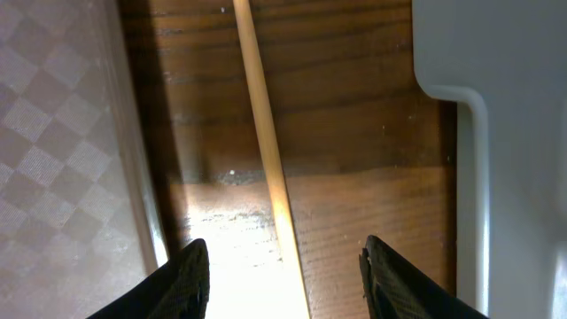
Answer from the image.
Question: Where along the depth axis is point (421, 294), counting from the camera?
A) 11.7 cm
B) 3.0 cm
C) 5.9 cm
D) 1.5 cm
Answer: C

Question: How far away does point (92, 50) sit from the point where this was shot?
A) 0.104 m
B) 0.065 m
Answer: A

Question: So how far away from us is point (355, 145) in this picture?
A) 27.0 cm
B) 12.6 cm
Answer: B

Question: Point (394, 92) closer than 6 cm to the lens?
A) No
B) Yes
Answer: A

